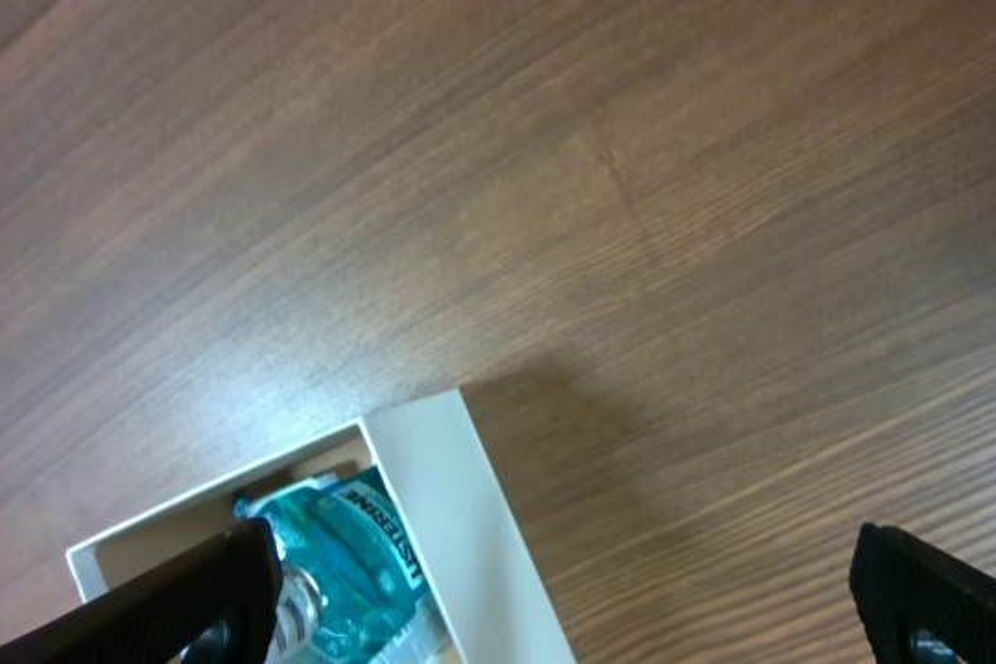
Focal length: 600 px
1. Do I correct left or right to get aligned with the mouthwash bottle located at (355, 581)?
It's left for the mouthwash bottle located at (355, 581).
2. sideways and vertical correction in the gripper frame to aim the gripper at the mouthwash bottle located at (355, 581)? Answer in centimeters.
Go 8.9 centimeters left and 11.6 centimeters down.
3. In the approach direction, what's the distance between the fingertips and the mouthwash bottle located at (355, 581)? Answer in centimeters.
9.9 centimeters forward.
